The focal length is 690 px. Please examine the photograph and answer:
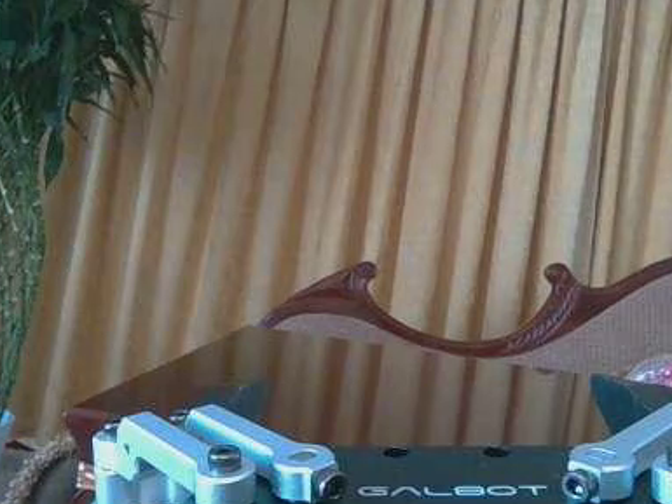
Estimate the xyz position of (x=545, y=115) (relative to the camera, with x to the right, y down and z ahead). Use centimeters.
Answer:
(76.8, -50.0, 244.9)

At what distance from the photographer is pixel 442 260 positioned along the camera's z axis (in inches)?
98.58

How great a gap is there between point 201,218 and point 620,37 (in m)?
1.709

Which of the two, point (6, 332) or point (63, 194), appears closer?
point (6, 332)

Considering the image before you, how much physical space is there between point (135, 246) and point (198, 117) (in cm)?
52.3

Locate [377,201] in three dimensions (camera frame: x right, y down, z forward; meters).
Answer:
(0.156, -0.187, 2.512)

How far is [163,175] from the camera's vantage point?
2570 mm

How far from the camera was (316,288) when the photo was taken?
1.984 meters

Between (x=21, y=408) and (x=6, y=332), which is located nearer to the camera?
(x=6, y=332)

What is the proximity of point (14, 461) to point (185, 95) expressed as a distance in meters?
1.406

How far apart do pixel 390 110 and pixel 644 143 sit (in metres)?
0.972

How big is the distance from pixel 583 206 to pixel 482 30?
0.757 meters

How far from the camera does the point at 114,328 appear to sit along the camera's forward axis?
2.549 meters

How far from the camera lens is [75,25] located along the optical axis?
6.041 feet

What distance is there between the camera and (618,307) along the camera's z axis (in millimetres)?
1931

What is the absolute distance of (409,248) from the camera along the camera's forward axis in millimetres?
2501

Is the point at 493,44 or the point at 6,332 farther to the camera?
the point at 493,44

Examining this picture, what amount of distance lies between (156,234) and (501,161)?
1295 millimetres

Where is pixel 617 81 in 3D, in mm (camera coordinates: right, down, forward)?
(1053, -643, 2473)

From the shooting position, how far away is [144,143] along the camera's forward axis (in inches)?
101.40

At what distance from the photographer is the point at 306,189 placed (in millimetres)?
2547
